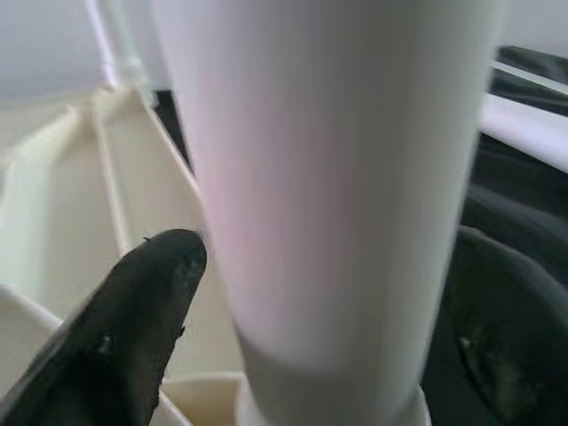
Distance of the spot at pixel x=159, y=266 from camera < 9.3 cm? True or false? true
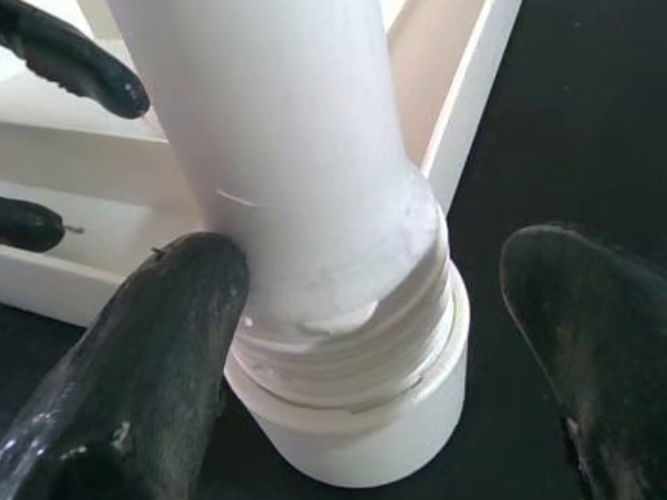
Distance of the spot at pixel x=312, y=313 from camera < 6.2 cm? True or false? false
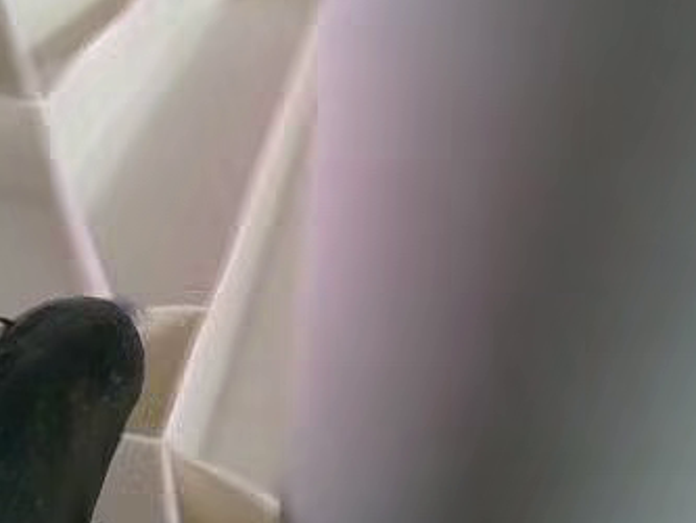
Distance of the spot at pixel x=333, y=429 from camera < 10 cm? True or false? true
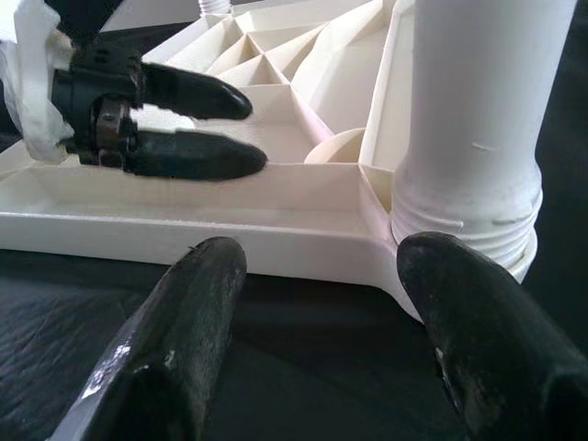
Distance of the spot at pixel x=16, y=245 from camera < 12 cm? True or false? false
